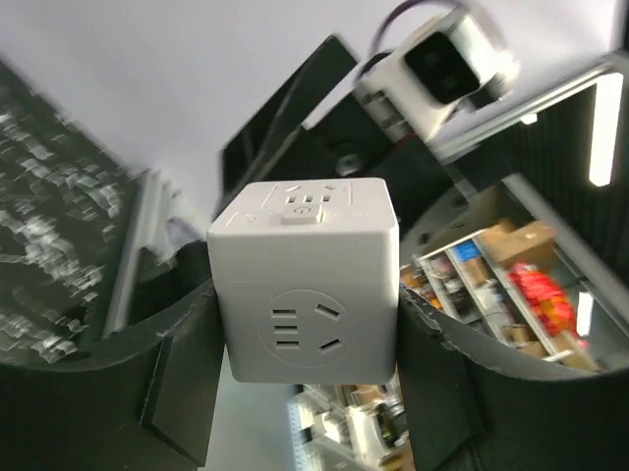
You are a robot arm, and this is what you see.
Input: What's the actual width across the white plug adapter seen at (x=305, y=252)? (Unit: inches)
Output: Close to 2 inches.
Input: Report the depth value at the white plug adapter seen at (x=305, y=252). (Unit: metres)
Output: I'd say 0.11 metres.
